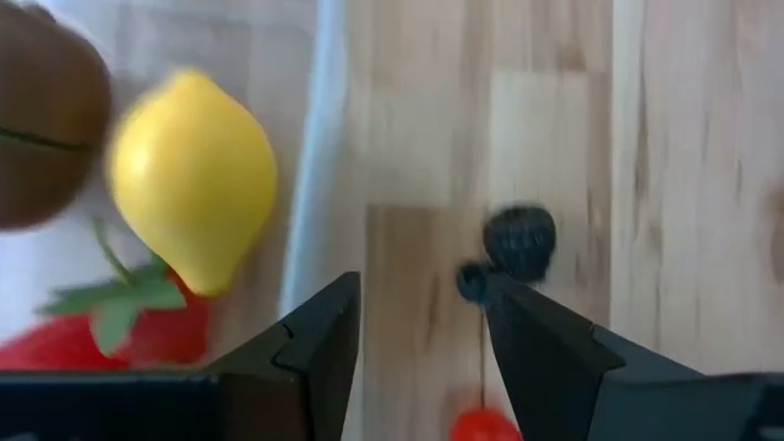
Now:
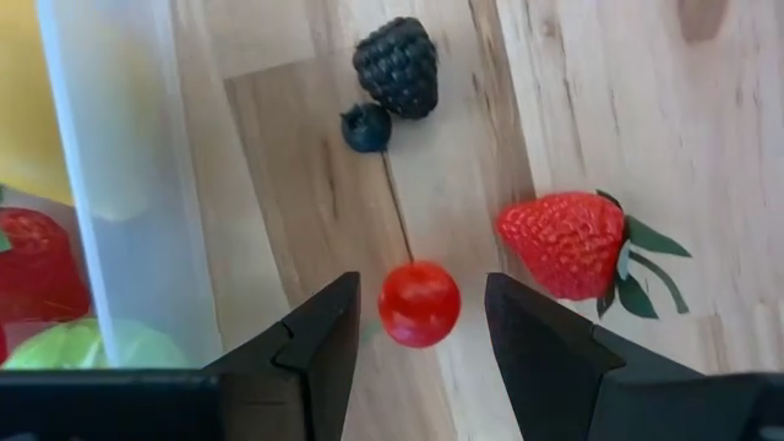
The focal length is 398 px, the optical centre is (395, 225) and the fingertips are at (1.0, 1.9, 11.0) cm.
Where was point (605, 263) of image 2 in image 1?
out of view
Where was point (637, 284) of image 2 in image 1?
out of view
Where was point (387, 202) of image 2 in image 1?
[475, 348]
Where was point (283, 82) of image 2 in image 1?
[416, 221]
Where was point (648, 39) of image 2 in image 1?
[740, 270]
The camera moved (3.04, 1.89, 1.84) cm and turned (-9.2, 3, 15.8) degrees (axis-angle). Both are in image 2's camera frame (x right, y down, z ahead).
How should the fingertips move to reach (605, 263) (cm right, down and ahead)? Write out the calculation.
Same point in image 1: out of view, so can't triangulate
Depth ≈ 10.3 cm
Right of the camera = (x - centre x) × depth / focal length = (605 - 395) × 10.3 / 398 = 5.4 cm
Down from the camera = (y - centre y) × depth / focal length = (263 - 225) × 10.3 / 398 = 1.0 cm
Offset = (right, down, depth) - fingertips = (5.4, 1.0, 10.3) - (1.0, 1.9, 11.0) = (4.4, -0.9, -0.7) cm
Between the fingers? maybe
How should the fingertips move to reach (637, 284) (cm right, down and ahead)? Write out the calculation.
Same point in image 1: out of view, so can't triangulate
Depth ≈ 10.1 cm
Right of the camera = (x - centre x) × depth / focal length = (637 - 395) × 10.1 / 398 = 6.1 cm
Down from the camera = (y - centre y) × depth / focal length = (284 - 225) × 10.1 / 398 = 1.5 cm
Offset = (right, down, depth) - fingertips = (6.1, 1.5, 10.1) - (1.0, 1.9, 11.0) = (5.1, -0.4, -0.9) cm
Between the fingers? no
